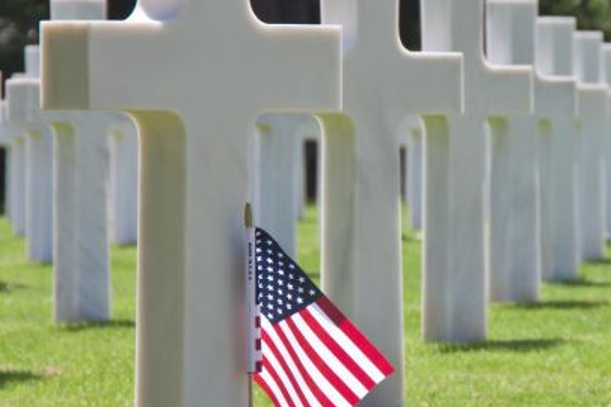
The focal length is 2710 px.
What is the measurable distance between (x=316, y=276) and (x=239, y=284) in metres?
14.1

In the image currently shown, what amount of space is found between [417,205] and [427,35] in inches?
690

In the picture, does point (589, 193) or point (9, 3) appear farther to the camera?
point (9, 3)

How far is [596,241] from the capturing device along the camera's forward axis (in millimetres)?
27150

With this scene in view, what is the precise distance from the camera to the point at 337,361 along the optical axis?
891 centimetres

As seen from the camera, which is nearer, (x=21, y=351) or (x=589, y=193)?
(x=21, y=351)

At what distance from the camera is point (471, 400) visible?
1353 centimetres

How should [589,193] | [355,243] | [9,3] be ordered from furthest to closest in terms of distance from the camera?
[9,3], [589,193], [355,243]

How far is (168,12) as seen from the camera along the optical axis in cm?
896

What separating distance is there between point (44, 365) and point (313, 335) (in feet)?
22.3

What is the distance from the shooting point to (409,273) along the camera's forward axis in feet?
81.4

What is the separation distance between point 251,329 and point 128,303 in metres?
11.7

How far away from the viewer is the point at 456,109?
41.7 feet

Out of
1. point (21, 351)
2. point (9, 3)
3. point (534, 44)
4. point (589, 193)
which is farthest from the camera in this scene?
point (9, 3)

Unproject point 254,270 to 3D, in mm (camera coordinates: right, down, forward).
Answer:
(-170, 223, 9015)

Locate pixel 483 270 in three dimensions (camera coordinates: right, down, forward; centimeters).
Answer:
(107, 41, 1631)

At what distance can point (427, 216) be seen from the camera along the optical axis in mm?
15977

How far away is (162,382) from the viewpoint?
354 inches

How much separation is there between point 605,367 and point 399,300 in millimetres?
2923

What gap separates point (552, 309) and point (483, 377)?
516 cm

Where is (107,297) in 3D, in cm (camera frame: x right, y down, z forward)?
(-134, 64, 1849)

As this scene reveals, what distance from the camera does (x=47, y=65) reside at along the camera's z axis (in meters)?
8.79

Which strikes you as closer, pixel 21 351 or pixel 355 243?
pixel 355 243
